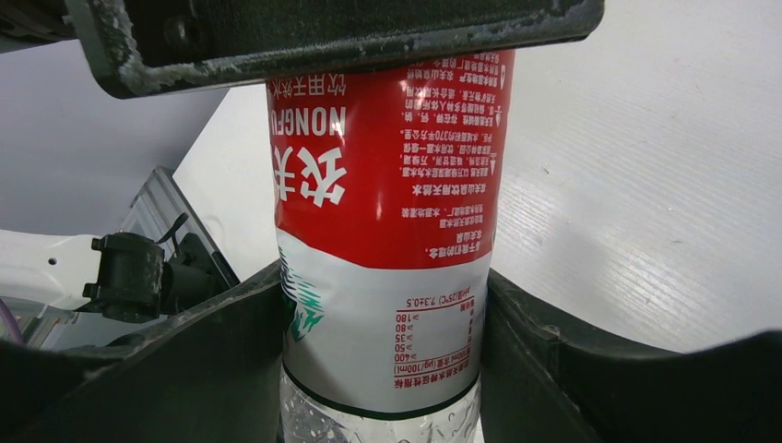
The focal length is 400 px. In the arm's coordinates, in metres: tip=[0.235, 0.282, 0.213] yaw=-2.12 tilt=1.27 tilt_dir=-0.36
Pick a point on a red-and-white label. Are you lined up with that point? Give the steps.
Red-and-white label: pixel (389, 136)
Where the gripper would land if lowered vertically: (518, 318)
Error right in the picture ≈ 0.040 m (measured parallel to the ground, though from here the point appears left of the landing spot)
Error up in the picture ≈ 0.011 m
Picture right, in the arm's axes = (cos(yaw), sin(yaw)) = (cos(-2.12), sin(-2.12)) = (-0.522, -0.853)
Picture up, in the arm's axes = (-sin(yaw), cos(yaw)) = (0.853, -0.522)
Move = error right × picture right + error up × picture up = 0.040 × (-0.522, -0.853) + 0.011 × (0.853, -0.522) = (-0.011, -0.040) m
Target = tip + move = (0.235, 0.282) + (-0.011, -0.040) = (0.224, 0.242) m
Distance to move = √((-0.011)² + (-0.040)²) = 0.041 m
Lined up (within 0.02 m)? 0.041 ≥ 0.02, so no
